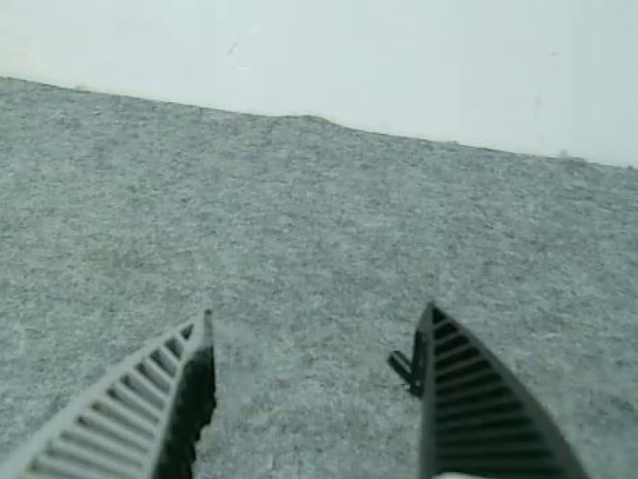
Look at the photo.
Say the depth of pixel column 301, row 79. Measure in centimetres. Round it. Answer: 45 cm
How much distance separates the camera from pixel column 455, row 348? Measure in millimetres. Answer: 119 mm
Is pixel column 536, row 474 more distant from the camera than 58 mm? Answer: Yes
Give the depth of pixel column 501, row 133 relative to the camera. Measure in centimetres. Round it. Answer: 45 cm
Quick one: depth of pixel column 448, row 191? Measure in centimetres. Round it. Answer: 41 cm
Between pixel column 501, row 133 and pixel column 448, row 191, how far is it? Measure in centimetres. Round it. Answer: 8 cm
